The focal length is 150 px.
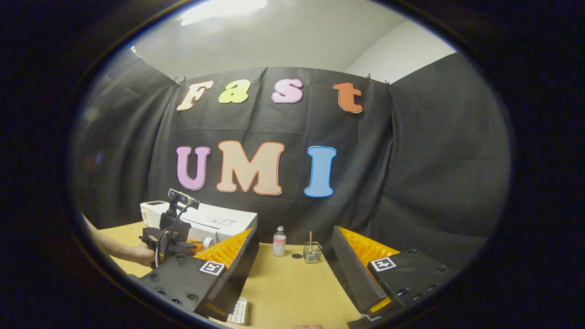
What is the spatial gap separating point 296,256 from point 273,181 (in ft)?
1.520

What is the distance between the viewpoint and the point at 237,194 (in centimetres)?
73.0

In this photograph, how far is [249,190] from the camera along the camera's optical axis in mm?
735

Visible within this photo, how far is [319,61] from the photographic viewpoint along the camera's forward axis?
1634 mm

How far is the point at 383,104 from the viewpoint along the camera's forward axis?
772mm

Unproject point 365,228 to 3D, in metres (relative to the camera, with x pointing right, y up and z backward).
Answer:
(0.457, -0.434, -0.776)

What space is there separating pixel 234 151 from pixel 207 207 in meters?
0.360

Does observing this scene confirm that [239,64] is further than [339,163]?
Yes

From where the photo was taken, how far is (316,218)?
754 mm

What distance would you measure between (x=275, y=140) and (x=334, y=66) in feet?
6.725

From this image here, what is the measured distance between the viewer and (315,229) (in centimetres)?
74.6

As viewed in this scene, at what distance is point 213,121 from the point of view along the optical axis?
2.496 feet

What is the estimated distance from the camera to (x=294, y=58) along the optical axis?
1553 mm

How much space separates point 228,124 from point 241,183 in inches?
15.58

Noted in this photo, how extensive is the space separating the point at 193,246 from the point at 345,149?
33.04 inches

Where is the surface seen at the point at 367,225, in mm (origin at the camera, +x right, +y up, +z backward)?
(467, -410, -776)

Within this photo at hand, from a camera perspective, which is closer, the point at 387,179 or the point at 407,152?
the point at 407,152

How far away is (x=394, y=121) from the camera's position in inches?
29.13

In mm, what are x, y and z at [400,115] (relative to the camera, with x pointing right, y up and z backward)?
(676, 371, -686)

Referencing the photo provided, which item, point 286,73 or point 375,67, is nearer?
point 286,73

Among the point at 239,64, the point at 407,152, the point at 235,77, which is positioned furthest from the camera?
the point at 239,64

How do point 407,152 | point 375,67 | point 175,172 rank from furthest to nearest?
point 375,67 → point 175,172 → point 407,152

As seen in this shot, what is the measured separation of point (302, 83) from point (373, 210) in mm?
1014
